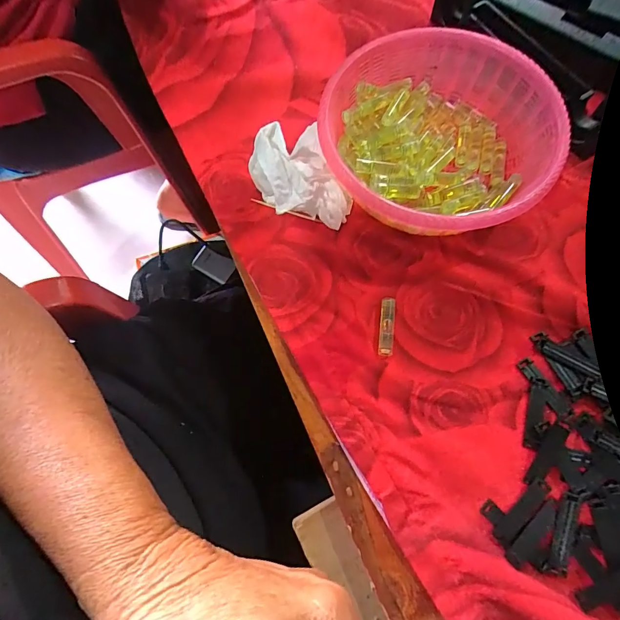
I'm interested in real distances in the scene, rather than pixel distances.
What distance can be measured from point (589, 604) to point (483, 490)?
0.077 metres

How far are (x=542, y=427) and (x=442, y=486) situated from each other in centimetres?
7.6

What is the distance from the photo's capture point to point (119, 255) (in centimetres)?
84.1

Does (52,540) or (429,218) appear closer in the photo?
(52,540)

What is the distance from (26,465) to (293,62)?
35.8 cm

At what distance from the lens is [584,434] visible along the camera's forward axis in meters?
0.249

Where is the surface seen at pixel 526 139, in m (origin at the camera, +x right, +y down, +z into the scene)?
(0.170, -0.134, 0.306)

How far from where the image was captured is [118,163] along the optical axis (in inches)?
21.76

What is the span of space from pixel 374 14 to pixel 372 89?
0.137 meters

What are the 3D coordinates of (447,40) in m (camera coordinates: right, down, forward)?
(0.108, -0.212, 0.306)

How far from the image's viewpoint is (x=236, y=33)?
0.360 meters

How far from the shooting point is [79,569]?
14.9 cm

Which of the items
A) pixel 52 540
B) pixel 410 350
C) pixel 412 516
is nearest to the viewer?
pixel 52 540

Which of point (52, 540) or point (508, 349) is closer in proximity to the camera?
point (52, 540)

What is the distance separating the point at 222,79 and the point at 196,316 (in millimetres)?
214

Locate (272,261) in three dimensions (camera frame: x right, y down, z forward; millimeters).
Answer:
(-28, -36, 295)

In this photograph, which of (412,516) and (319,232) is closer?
(412,516)

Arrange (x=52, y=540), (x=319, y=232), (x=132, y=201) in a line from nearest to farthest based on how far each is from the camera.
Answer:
(x=52, y=540), (x=319, y=232), (x=132, y=201)

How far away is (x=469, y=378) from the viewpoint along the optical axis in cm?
26.6

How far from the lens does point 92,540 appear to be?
0.151m

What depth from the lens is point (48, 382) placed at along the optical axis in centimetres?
18.7

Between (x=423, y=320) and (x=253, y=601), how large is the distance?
19.7 centimetres

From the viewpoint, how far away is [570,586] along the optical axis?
0.736ft
